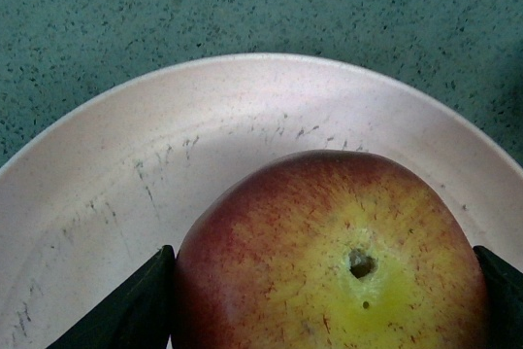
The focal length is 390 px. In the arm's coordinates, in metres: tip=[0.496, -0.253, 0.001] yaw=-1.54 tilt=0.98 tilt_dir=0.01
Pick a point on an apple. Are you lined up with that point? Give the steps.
Apple: at (329, 285)
Going straight down, the gripper lands at: (316, 261)
Gap right in the image ~ -0.001 m
Gap up in the image ~ -0.011 m
Image right, in the arm's axes = (cos(yaw), sin(yaw)) = (cos(-1.54), sin(-1.54)) = (0.031, -1.000)
Image up, in the arm's axes = (-sin(yaw), cos(yaw)) = (1.000, 0.031)
Move = gap right * image right + gap up * image up = -0.001 * (0.031, -1.000) + (-0.011) * (1.000, 0.031) = (-0.011, 0.001) m
Target = tip + move = (0.496, -0.253) + (-0.011, 0.001) = (0.485, -0.252) m
Distance to move = sqrt((-0.011)**2 + 0.001**2) = 0.011 m
Lined up (within 0.02 m)? 0.011 < 0.02, so yes
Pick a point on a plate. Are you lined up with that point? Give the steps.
Plate: at (112, 184)
Going straight down, the gripper lands at: (316, 261)
Gap right in the image ~ -0.073 m
Gap up in the image ~ 0.037 m
Image right, in the arm's axes = (cos(yaw), sin(yaw)) = (cos(-1.54), sin(-1.54)) = (0.031, -1.000)
Image up, in the arm's axes = (-sin(yaw), cos(yaw)) = (1.000, 0.031)
Move = gap right * image right + gap up * image up = -0.073 * (0.031, -1.000) + 0.037 * (1.000, 0.031) = (0.035, 0.074) m
Target = tip + move = (0.496, -0.253) + (0.035, 0.074) = (0.531, -0.179) m
Distance to move = sqrt(0.035**2 + 0.074**2) = 0.082 m
Lined up (within 0.02 m)? 0.082 >= 0.02, so no
